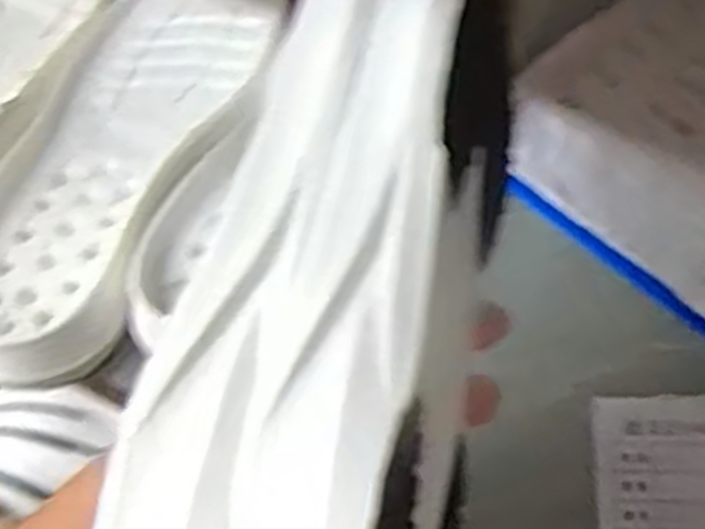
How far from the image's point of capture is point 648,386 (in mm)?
477

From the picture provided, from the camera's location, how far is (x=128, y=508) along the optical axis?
0.897 ft

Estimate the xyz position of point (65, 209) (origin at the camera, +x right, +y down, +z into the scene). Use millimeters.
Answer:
(-144, -27, 536)

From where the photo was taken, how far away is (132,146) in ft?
1.85

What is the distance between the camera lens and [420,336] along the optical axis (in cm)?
26.4

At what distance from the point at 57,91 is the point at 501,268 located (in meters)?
0.26

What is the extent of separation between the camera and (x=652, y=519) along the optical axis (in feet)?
1.45

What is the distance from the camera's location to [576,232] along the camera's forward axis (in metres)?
0.51

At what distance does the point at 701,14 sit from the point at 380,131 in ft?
1.20

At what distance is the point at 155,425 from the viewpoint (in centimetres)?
27.8

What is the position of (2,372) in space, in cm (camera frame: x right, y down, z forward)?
(-15.9, 5.0, 48.3)

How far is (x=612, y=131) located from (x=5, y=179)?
0.31m

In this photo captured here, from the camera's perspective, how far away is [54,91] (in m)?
0.58

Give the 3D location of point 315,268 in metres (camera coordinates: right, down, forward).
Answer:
(-0.010, 0.001, 0.276)

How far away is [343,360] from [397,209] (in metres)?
0.04

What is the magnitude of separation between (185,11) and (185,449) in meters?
0.39

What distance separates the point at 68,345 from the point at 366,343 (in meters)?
0.25

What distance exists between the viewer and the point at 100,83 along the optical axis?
59.3 centimetres
